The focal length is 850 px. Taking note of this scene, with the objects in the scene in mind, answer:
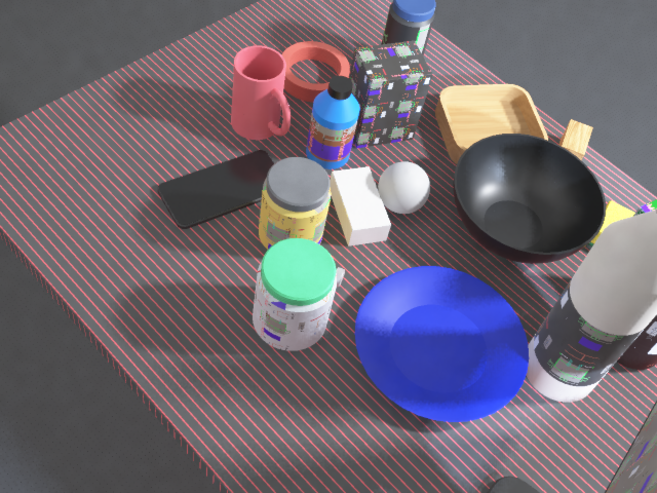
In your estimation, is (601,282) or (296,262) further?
(296,262)

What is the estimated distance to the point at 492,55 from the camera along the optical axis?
8.107 feet

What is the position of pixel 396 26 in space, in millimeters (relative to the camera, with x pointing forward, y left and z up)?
(1172, -94, 303)

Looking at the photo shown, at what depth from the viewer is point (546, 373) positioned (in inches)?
37.58

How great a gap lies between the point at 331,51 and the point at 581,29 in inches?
63.18

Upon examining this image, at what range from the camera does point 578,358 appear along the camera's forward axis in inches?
35.62

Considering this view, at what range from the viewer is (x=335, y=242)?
3.510ft

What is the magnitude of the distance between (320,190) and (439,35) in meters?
0.478

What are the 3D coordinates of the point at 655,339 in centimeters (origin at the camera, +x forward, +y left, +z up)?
(95.5, -36.6, -10.4)

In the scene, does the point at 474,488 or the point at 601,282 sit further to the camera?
the point at 474,488

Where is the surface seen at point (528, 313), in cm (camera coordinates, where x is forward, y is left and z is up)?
(104.5, -24.5, -8.2)

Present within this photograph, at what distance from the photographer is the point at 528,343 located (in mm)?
1020

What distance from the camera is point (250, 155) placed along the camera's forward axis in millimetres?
1125

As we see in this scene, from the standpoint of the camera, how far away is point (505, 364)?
985 mm

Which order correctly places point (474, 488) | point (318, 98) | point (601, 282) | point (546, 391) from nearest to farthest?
point (601, 282) < point (474, 488) < point (546, 391) < point (318, 98)

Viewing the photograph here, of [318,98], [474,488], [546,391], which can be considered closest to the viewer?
[474,488]

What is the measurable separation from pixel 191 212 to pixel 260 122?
6.30 inches

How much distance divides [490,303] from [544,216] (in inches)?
7.00

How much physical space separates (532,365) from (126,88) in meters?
0.653

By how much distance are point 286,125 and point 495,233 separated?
304mm

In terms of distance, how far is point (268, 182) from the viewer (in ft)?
3.196

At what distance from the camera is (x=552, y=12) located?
2626 mm

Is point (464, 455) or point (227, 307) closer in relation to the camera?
point (464, 455)
